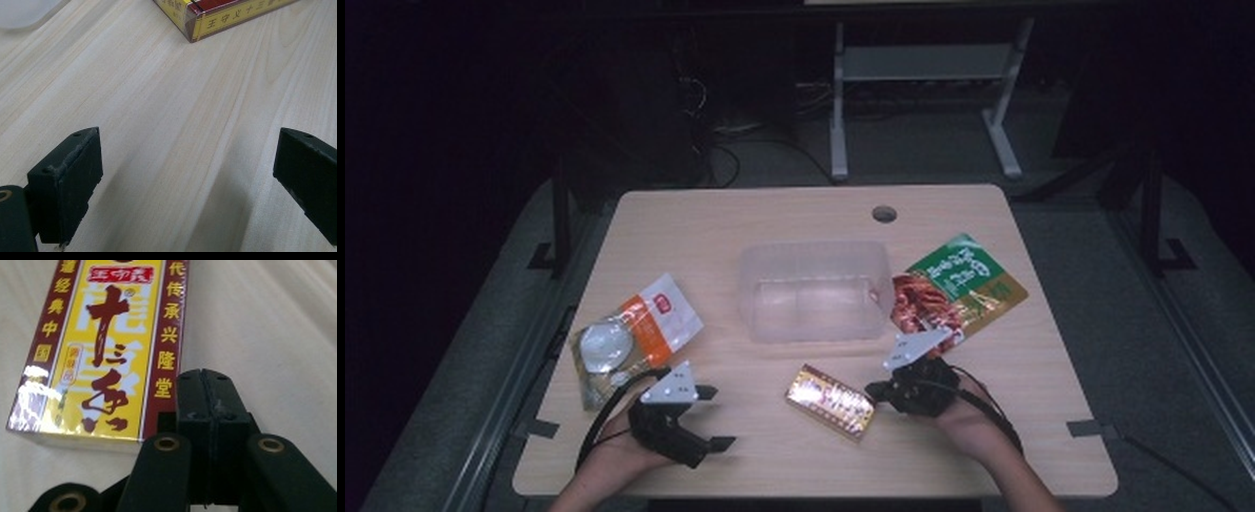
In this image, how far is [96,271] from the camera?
134 millimetres

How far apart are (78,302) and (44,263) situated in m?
0.056

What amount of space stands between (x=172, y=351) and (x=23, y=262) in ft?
0.370

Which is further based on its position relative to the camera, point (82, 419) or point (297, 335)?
point (297, 335)

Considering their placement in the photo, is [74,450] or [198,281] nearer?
[74,450]

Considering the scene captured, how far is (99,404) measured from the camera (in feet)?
0.371

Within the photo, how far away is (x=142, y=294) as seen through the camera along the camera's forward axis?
12.8 cm

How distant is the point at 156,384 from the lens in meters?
0.110

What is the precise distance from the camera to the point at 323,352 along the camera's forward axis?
0.135 m

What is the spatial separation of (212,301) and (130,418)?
76mm

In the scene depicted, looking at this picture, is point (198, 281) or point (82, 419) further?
point (198, 281)

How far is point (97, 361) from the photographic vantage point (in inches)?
4.68

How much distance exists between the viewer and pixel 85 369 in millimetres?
118

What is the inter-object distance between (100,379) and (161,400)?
0.030 meters

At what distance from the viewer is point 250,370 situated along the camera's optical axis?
13.4 centimetres

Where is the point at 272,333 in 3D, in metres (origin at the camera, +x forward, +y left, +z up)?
(0.140, -0.048, 0.024)

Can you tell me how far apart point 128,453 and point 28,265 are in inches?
4.71

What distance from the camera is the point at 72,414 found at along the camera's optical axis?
113mm

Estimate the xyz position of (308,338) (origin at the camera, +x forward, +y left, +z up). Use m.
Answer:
(0.138, -0.064, 0.022)

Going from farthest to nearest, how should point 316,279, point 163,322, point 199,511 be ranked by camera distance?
1. point 316,279
2. point 163,322
3. point 199,511

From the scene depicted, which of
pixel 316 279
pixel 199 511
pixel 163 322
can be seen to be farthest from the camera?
pixel 316 279

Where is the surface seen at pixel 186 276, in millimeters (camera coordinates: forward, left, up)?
(130, -8, 47)

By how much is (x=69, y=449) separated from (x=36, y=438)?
1.4 centimetres
